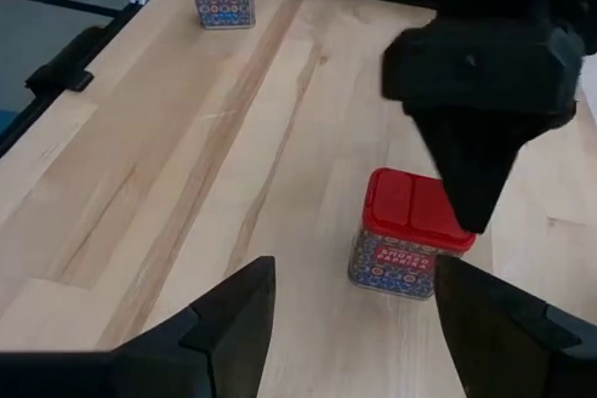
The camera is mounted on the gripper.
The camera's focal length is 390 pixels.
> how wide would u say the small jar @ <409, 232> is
about 6.0 centimetres
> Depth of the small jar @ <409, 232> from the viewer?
about 22.2 centimetres
